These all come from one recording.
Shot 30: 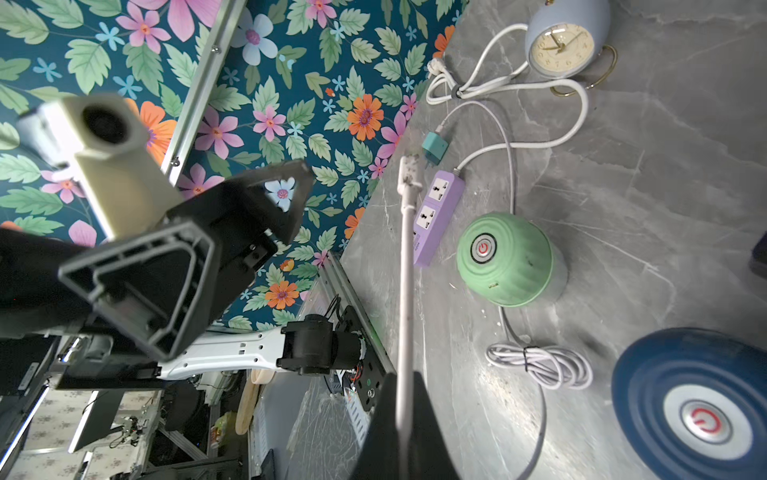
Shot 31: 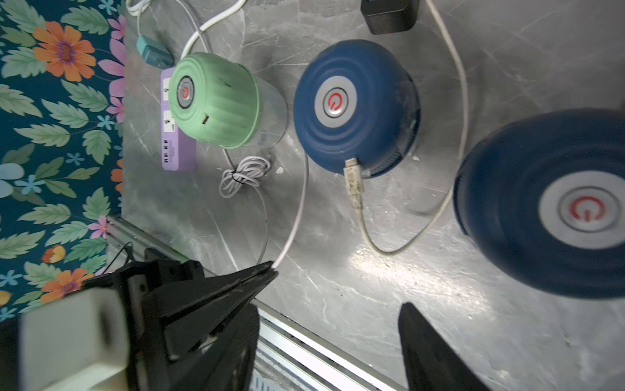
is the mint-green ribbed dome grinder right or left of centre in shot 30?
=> right
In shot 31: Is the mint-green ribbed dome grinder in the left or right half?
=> left
